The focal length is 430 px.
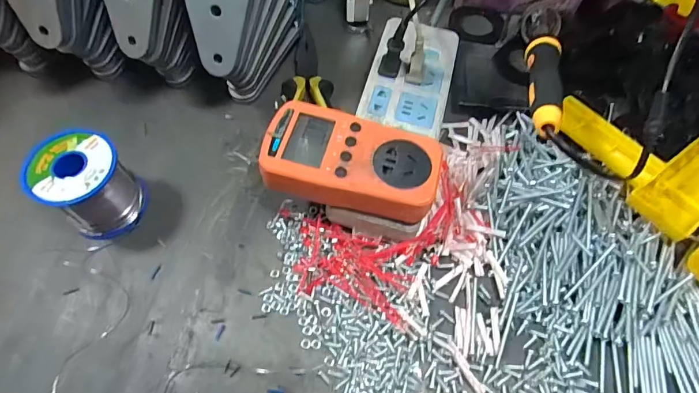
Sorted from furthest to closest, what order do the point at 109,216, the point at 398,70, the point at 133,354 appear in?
the point at 398,70
the point at 109,216
the point at 133,354

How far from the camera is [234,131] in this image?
41.3 centimetres

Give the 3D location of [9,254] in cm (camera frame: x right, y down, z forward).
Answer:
(-28.2, 4.9, 35.4)

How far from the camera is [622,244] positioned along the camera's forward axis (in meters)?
0.339

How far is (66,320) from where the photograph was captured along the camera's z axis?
326 mm

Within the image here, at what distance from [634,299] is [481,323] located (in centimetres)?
11.7

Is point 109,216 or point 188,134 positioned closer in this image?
point 109,216

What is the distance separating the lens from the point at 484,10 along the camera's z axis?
461mm

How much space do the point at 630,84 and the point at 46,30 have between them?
1.756ft

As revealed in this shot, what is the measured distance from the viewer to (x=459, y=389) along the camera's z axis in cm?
30.2

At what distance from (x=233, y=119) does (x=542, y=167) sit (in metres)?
0.291

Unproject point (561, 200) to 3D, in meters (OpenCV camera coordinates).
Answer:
(0.172, 0.004, 0.346)

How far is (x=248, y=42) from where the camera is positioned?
0.371 meters

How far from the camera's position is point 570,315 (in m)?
0.322

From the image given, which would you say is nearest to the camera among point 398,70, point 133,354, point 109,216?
point 133,354

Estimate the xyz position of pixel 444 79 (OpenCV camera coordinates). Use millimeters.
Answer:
(90, -110, 402)

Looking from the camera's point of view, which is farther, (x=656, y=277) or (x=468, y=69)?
(x=468, y=69)

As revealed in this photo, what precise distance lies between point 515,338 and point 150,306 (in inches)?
10.99

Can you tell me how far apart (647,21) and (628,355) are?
1.015 ft

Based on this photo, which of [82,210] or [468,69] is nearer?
[82,210]

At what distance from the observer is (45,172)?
0.318 m

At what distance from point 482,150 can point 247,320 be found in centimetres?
25.4

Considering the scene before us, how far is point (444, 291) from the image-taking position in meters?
0.334
